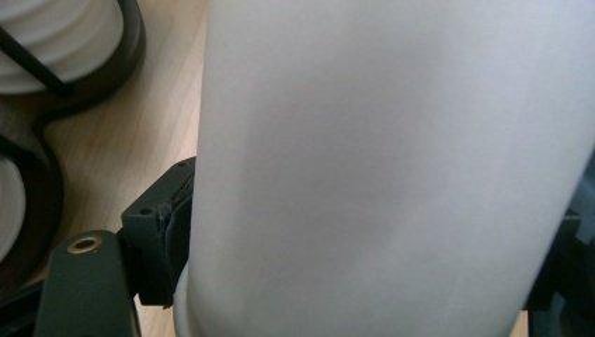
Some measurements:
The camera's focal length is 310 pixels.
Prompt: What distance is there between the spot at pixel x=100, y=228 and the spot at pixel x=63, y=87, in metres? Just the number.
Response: 0.070

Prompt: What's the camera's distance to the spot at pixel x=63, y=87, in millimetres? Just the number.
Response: 146

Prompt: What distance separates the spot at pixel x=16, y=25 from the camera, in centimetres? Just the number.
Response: 11.4

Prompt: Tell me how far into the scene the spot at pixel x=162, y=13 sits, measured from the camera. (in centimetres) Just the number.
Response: 18.6

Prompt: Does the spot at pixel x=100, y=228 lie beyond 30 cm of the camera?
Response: nope

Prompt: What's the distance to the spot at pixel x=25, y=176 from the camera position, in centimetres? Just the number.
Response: 13.6

